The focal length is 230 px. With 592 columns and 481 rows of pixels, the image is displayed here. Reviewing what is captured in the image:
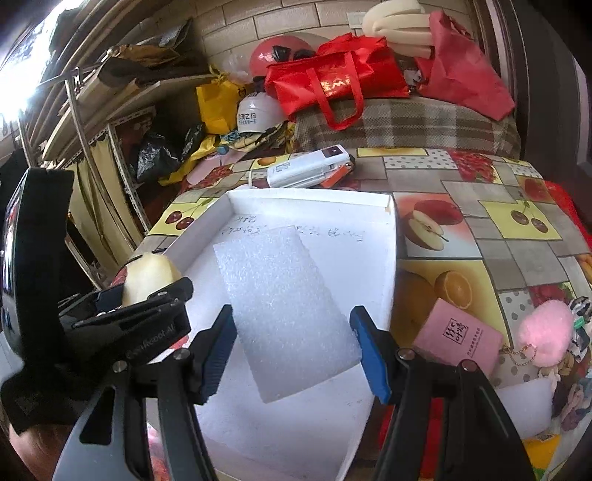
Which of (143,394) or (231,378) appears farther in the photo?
(231,378)

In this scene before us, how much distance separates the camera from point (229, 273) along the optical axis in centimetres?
12.6

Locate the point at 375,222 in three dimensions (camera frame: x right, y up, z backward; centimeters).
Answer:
(10.3, 3.5, -27.7)

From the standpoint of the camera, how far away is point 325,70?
486 millimetres

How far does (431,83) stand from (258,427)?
812 millimetres

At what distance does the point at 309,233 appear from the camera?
0.946 feet

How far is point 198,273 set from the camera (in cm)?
26.8

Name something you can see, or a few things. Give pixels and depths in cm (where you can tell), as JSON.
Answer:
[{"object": "card", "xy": [459, 339], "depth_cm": 12.5}, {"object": "power bank", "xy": [307, 168], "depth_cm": 36.6}, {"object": "tray", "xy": [389, 259]}, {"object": "foam sheet", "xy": [285, 307], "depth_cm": 11.7}, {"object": "pompom", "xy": [544, 333]}, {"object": "bench", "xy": [518, 237]}]

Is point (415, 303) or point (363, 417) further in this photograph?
point (415, 303)

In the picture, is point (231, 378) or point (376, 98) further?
point (376, 98)

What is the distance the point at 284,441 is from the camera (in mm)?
118

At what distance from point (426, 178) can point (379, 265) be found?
0.247 m

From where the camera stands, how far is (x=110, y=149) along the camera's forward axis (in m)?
0.663

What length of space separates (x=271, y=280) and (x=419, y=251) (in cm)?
19.2

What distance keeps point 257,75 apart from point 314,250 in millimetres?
745

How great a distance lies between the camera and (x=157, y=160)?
756 mm

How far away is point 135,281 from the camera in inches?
6.26

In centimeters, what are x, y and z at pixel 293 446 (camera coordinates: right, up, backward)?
(0.0, -13.5, -11.5)
